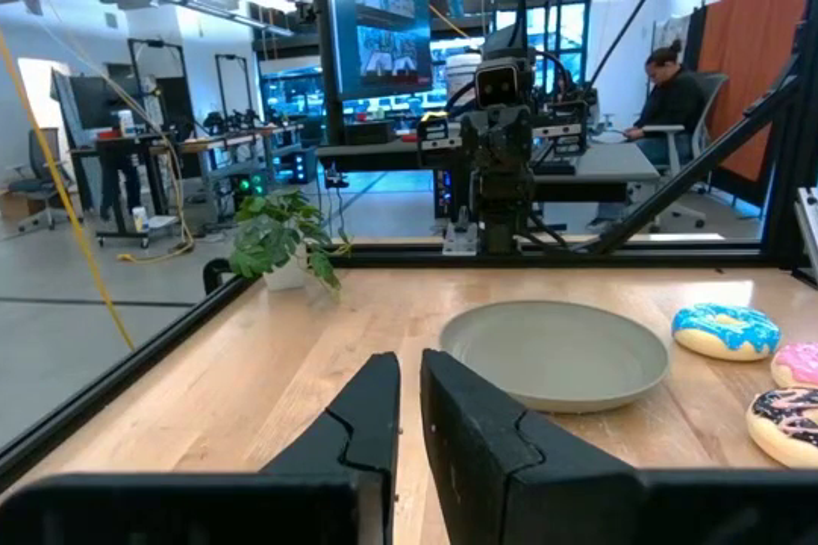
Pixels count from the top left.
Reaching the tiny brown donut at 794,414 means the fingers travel 28.2 centimeters to the right, 14.2 centimeters down and 18.0 centimeters forward.
